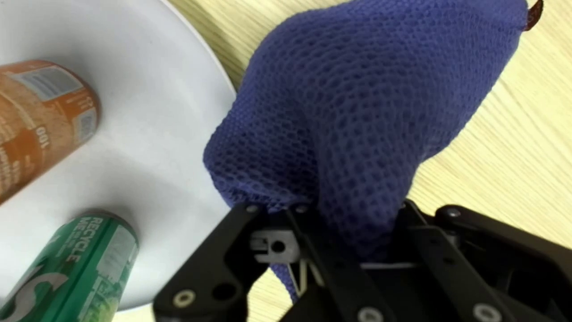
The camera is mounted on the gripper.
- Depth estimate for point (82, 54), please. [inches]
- Looks like 7.6 in.
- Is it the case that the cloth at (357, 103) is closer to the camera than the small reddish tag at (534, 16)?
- Yes
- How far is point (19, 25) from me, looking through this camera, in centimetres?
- Roughly 18.5 cm from the viewpoint.
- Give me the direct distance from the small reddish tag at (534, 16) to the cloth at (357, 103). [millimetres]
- Just about 179 mm.
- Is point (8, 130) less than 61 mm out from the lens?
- No
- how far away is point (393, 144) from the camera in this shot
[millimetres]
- I'd estimate 116 mm.
